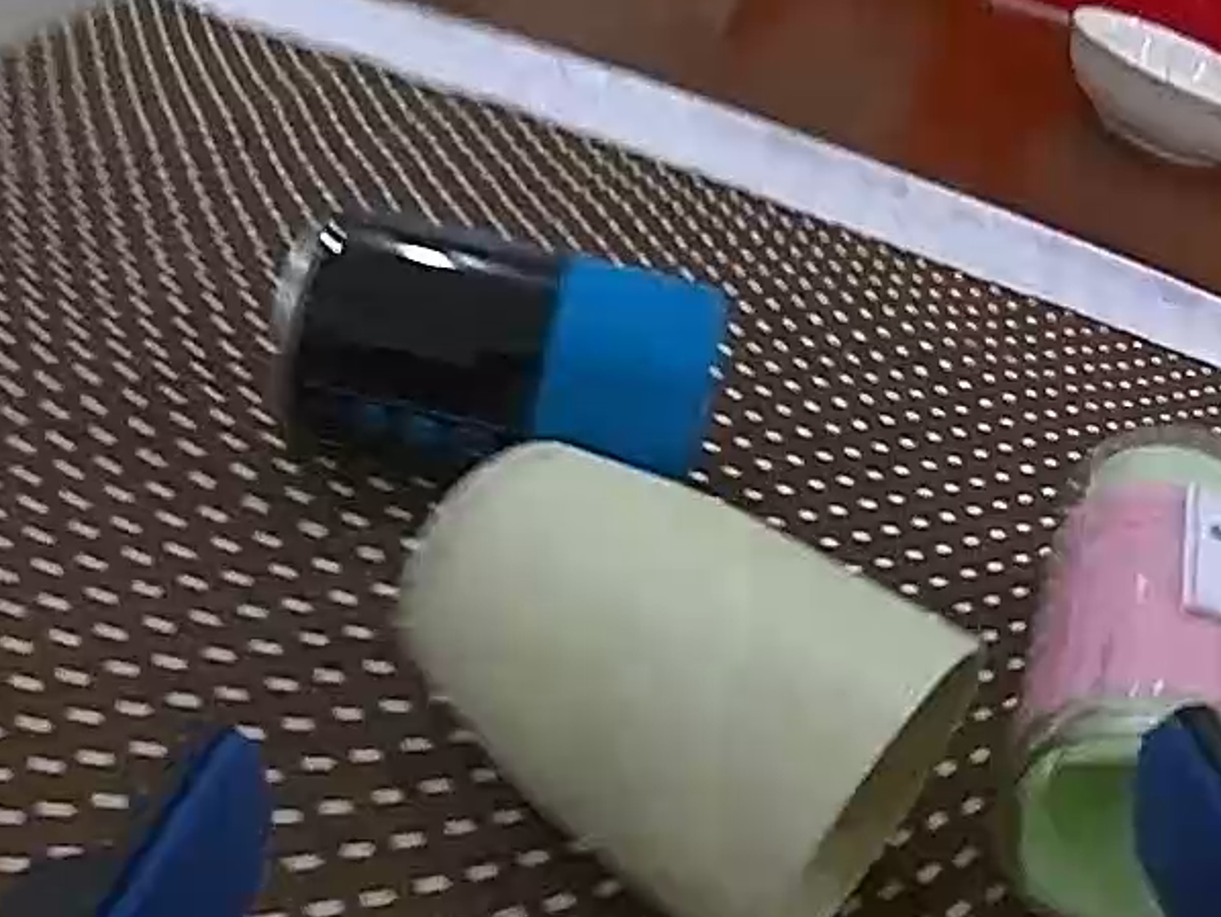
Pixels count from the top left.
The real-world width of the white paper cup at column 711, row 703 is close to 2.8 inches.
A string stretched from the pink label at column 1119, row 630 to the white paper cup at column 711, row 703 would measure 4.2 inches.
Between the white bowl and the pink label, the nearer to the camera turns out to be the pink label.
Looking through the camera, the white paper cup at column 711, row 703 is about 8.8 inches away.
